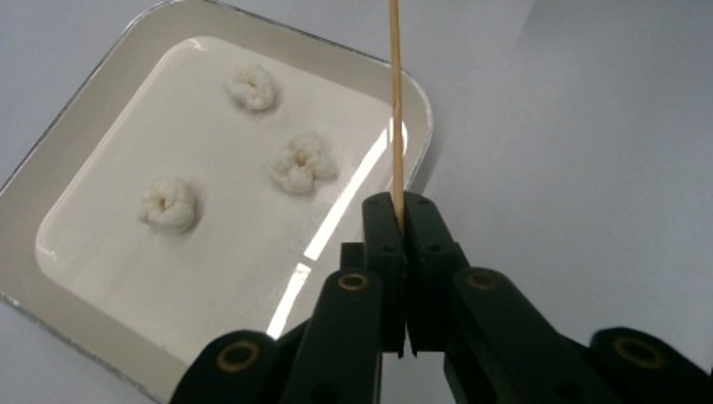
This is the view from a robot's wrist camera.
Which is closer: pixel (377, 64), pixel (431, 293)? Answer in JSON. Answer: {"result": "pixel (431, 293)"}
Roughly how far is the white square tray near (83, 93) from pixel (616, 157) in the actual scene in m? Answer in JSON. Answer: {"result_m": 0.232}
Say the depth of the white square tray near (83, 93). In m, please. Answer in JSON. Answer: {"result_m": 0.161}
